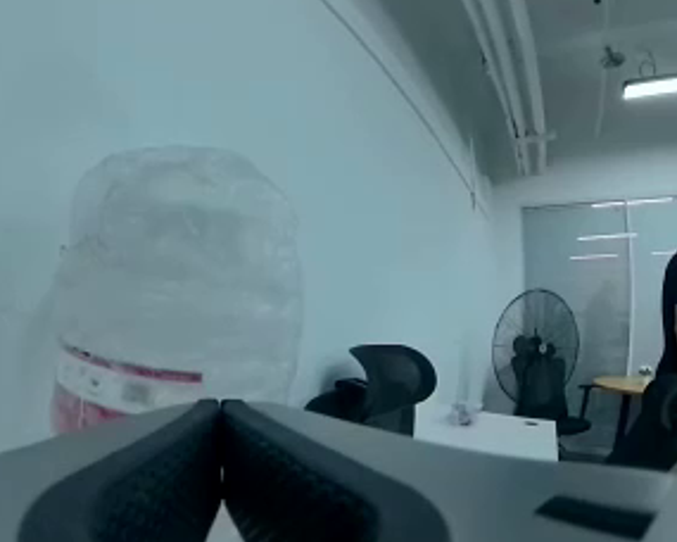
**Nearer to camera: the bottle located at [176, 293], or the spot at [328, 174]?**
bottle located at [176, 293]

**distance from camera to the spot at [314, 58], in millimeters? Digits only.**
882

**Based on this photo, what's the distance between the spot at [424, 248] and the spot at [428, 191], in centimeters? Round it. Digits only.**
29

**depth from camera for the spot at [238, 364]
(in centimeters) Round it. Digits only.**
29

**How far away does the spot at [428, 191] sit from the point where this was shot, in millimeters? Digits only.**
1739

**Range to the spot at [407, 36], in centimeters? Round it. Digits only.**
170

